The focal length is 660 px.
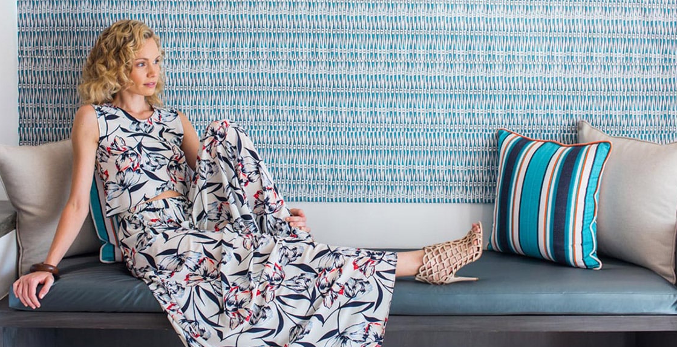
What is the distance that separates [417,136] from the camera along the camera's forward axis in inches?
105

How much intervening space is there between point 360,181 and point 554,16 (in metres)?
1.01

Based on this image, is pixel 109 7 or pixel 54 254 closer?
pixel 54 254

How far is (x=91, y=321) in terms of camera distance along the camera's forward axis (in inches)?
81.9

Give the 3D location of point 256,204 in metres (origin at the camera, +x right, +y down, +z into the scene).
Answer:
(-0.28, 0.11, 2.30)

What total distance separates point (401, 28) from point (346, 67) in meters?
0.26

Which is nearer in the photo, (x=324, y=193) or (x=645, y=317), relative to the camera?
(x=645, y=317)

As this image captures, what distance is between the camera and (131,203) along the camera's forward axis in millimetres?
2312

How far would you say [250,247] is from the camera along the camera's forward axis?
2146 mm

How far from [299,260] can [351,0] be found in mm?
1106

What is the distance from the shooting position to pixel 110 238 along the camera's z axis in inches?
93.7

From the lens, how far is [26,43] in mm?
2648

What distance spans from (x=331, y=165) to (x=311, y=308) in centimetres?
81

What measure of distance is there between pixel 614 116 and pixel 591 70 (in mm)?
209

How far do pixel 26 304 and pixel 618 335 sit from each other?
216 cm

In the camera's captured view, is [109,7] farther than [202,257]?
Yes

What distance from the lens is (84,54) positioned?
2647 millimetres

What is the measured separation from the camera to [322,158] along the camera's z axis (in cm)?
268

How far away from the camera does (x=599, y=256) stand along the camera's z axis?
97.0 inches

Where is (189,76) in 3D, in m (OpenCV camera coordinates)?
(-0.59, -0.39, 2.65)

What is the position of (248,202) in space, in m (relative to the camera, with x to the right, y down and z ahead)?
(-0.31, 0.10, 2.31)
